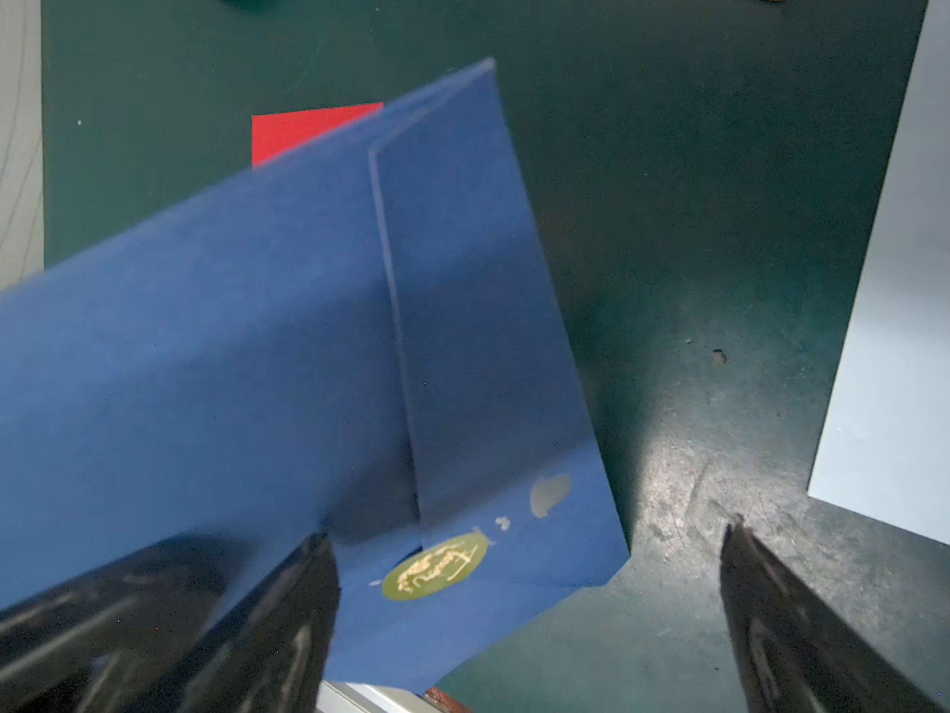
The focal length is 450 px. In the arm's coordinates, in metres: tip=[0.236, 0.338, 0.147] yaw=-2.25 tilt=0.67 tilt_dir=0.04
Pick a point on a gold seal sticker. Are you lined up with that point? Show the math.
Gold seal sticker: pixel (444, 564)
Going straight down, the gripper lands at: (651, 427)
Gap right in the picture ≈ -0.042 m
Gap up in the picture ≈ -0.025 m
Picture right, in the arm's axes = (cos(yaw), sin(yaw)) = (cos(-2.25), sin(-2.25)) = (-0.628, -0.778)
Picture up, in the arm's axes = (-sin(yaw), cos(yaw)) = (0.778, -0.628)
Move = gap right · picture right + gap up · picture up = -0.042 · (-0.628, -0.778) + (-0.025) · (0.778, -0.628) = (0.007, 0.048) m
Goal = tip + move = (0.236, 0.338) + (0.007, 0.048) = (0.243, 0.386) m
Length of the move = √(0.007² + 0.048²) = 0.049 m
Lined up (within 0.02 m)? 0.049 ≥ 0.02, so no
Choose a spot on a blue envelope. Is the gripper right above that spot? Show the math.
Blue envelope: pixel (292, 364)
Going straight down, the gripper lands at: (651, 427)
Gap right in the picture ≈ -0.030 m
Gap up in the picture ≈ 0.040 m
Picture right, in the arm's axes = (cos(yaw), sin(yaw)) = (cos(-2.25), sin(-2.25)) = (-0.628, -0.778)
Picture up, in the arm's axes = (-sin(yaw), cos(yaw)) = (0.778, -0.628)
Move = gap right · picture right + gap up · picture up = -0.030 · (-0.628, -0.778) + 0.040 · (0.778, -0.628) = (0.050, -0.002) m
Goal = tip + move = (0.236, 0.338) + (0.050, -0.002) = (0.286, 0.336) m
Length of the move = √(0.050² + (-0.002)²) = 0.050 m
Lined up (within 0.02 m)? 0.050 ≥ 0.02, so no
